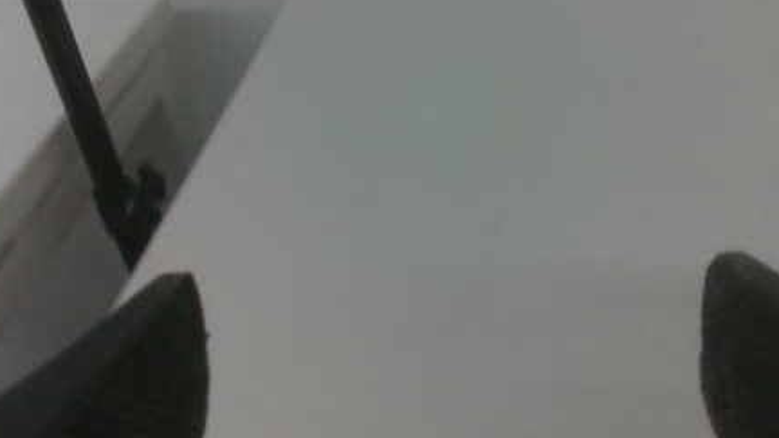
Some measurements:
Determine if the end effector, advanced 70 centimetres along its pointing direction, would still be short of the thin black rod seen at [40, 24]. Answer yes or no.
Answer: no
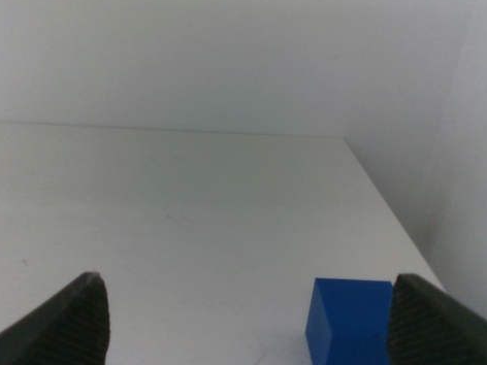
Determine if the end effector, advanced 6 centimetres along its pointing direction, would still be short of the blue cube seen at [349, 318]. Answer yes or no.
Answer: yes
